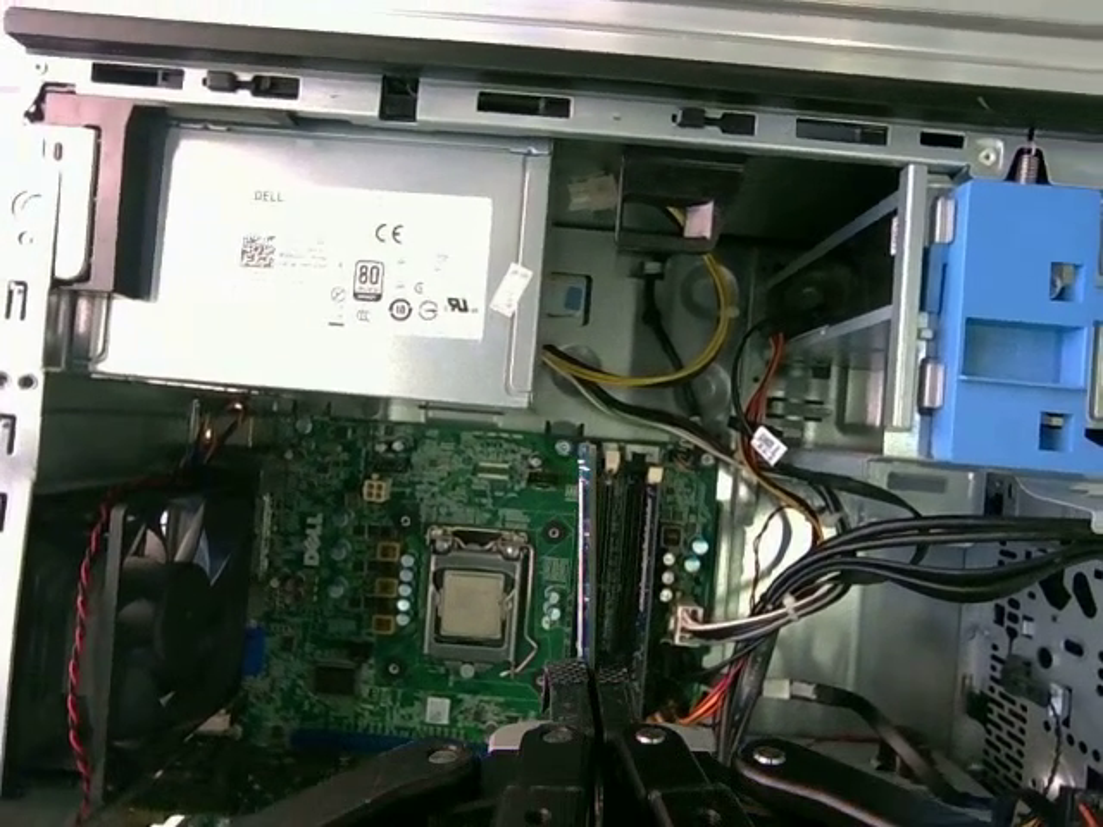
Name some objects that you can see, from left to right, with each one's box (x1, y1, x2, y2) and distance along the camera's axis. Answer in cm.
black cooling fan: [12, 472, 253, 798], 23.6 cm
metal computer case: [43, 60, 1100, 741], 35.8 cm
red twisted wire: [65, 498, 110, 825], 19.5 cm
green motherboard: [241, 415, 715, 746], 34.3 cm
yellow cable: [543, 253, 736, 388], 31.0 cm
black cable bundle: [720, 515, 1103, 760], 27.5 cm

